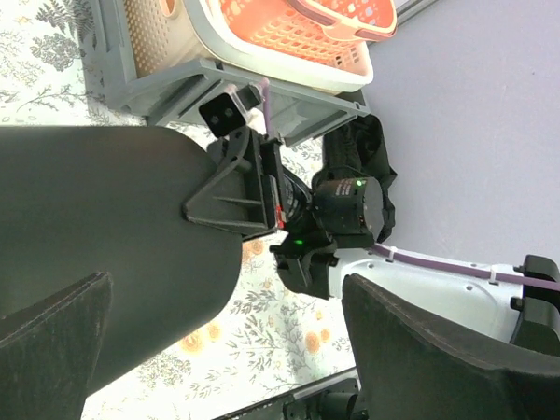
Is the gap between the fingertips and the dark grey plastic crate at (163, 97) smaller than 0.7 meters?
yes
How far to the side of the end effector does the white basket at (180, 32) lie in m?
left by 0.063 meters
If the hand keeps moving straight where it points, how far until the fingertips are level with the white basket at (180, 32) in m?
about 0.411 meters
